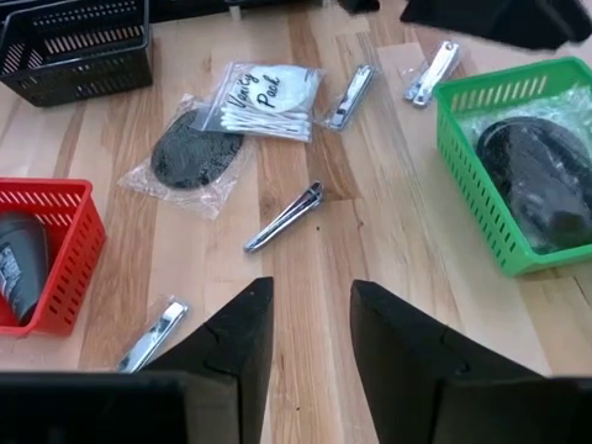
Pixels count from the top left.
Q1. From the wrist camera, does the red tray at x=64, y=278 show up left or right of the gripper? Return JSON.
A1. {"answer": "left"}

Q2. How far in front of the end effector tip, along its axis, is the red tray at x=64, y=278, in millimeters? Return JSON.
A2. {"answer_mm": 144}

